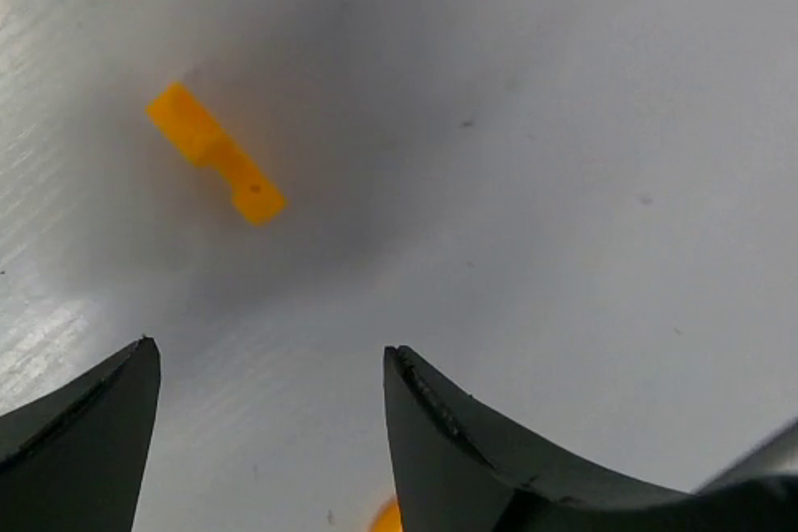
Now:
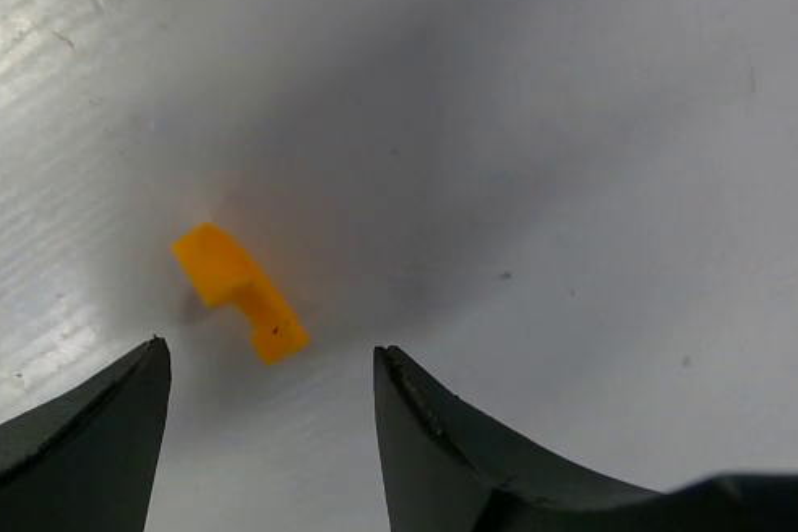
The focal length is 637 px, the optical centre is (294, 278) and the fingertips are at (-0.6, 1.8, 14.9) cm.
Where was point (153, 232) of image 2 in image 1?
[122, 98]
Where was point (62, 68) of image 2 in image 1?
out of view
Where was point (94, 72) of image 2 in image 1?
out of view
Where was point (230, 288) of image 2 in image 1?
[207, 148]
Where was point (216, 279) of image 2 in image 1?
[191, 135]
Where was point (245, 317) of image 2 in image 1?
[223, 176]
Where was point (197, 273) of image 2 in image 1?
[174, 134]
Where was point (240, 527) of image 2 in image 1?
[240, 414]
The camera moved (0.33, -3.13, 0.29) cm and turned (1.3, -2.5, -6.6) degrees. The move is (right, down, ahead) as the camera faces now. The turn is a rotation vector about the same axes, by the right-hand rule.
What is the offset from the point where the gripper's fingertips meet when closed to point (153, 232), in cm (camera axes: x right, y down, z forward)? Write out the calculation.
Match in image 1: (122, 98)
Lens distortion: small
Corrected for the turn = (122, 98) rotated by (-1.3, 2.5, 6.6) degrees = (173, 99)
Shift in y = 99 - 232 = -133 px
Pixels from centre = 99 - 278 = -179 px
Depth = (focal length · move down - pixels from centre · move ahead) / shift = (637 · (-3.13) - (-179) · 0.29) / (-133) = (-1993.81 - (-51.91)) / (-133) = -1941.9 / (-133) = 14.6 cm
Right of the camera = (x - centre x) · depth / focal length = (153 - 294) · 14.6 / 637 = -3.2 cm
Down from the camera = (y - centre y) · depth / focal length = (232 - 278) · 14.6 / 637 = -1.1 cm
Offset = (right, down, depth) - fingertips = (-3.2, -1.1, 14.6) - (-0.6, 1.8, 14.9) = (-2.6, -2.9, -0.3) cm
Between the fingers? no
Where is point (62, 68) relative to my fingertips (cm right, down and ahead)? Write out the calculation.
Match in image 1: out of view, so can't triangulate
Estimated depth ≈ 13.5 cm
Right of the camera = (x - centre x) · depth / focal length = (62 - 294) · 13.5 / 637 = -4.9 cm
Down from the camera = (y - centre y) · depth / focal length = (68 - 278) · 13.5 / 637 = -4.5 cm
Offset = (right, down, depth) - fingertips = (-4.9, -4.5, 13.5) - (-0.6, 1.8, 14.9) = (-4.3, -6.3, -1.4) cm
Between the fingers? no
